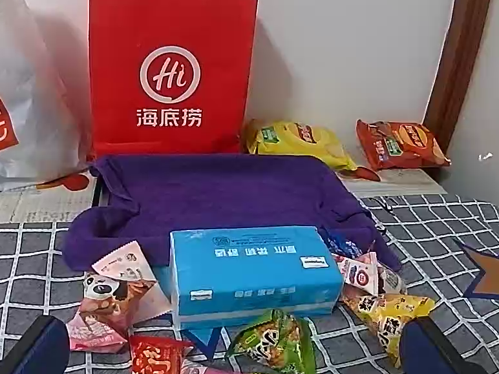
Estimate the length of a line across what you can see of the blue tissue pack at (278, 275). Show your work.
Physical size ≈ 15.6 cm
Edge pixels: (171, 279), (340, 273)
Size in the image = √((340 − 171)² + (279 − 273)²) = 169 px
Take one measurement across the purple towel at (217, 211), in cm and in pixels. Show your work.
Physical size ≈ 34.5 cm
Edge pixels: (84, 212), (366, 211)
Size in the image = √((366 − 84)² + (212 − 211)²) = 282 px
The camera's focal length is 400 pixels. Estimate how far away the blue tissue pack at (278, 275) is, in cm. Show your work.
Distance = focal length × physical size ÷ size in the image = 400 × 15.6 ÷ 169 = 36.9 cm
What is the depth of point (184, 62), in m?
0.525
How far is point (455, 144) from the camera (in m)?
0.774
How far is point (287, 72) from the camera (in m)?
0.680
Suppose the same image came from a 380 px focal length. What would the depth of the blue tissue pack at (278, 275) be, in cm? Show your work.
Distance = focal length × physical size ÷ size in the image = 380 × 15.6 ÷ 169 = 35.1 cm
